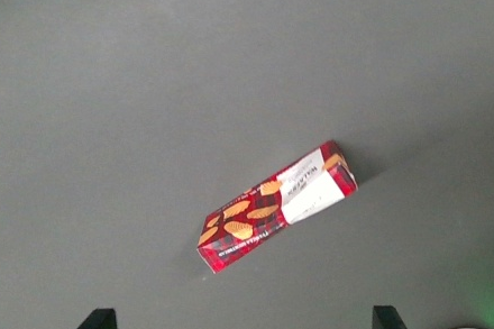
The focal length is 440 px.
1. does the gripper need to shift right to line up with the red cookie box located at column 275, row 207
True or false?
True.
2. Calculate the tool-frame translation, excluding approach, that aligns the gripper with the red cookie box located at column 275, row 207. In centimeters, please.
2 to the right / 6 down
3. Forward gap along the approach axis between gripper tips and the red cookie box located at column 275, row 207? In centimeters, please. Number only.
38
